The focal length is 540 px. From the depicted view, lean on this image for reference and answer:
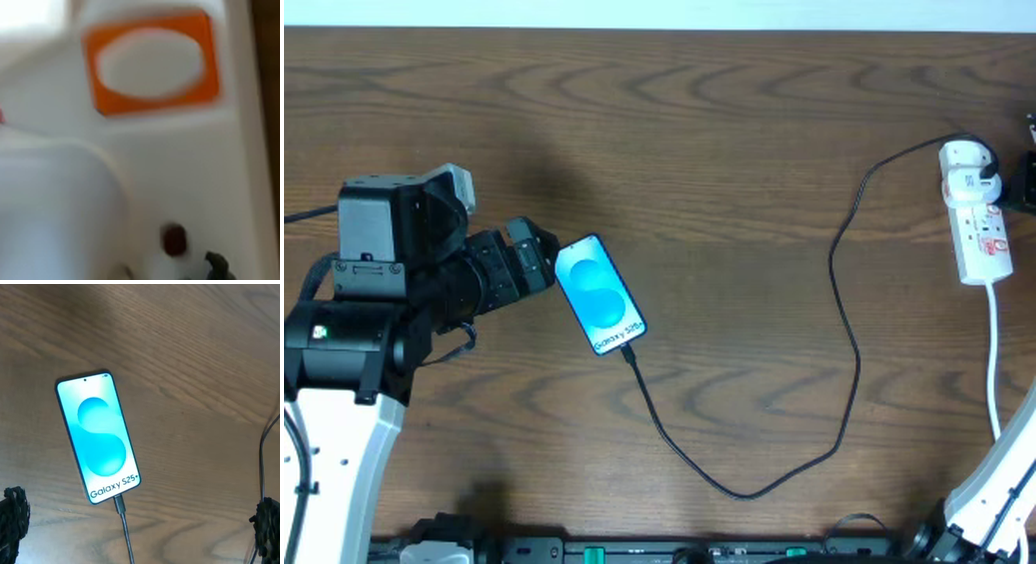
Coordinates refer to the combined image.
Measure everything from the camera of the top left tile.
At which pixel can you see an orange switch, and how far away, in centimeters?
(150,61), 9.0 centimeters

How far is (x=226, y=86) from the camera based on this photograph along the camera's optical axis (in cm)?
9.0

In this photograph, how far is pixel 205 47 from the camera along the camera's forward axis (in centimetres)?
8.9

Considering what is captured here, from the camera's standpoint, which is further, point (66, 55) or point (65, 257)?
point (66, 55)

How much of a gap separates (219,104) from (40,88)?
0.032 metres

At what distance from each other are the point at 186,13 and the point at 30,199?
0.039m

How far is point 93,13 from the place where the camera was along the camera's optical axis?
0.089 meters

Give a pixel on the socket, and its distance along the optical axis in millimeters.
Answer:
(203,145), 93 millimeters

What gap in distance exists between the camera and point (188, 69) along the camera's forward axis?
90 mm

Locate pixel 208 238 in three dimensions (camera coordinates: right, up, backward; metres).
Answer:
(0.012, -0.018, -0.096)

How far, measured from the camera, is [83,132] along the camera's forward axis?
0.096 m

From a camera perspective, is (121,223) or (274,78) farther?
(274,78)

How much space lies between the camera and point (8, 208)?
73 mm

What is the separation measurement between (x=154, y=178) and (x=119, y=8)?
0.097 ft

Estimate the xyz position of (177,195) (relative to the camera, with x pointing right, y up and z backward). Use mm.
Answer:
(7, -10, -94)

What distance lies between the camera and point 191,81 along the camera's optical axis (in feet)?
0.296

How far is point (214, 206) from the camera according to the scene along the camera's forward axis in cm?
9.5

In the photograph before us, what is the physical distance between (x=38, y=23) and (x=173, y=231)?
1.69 inches
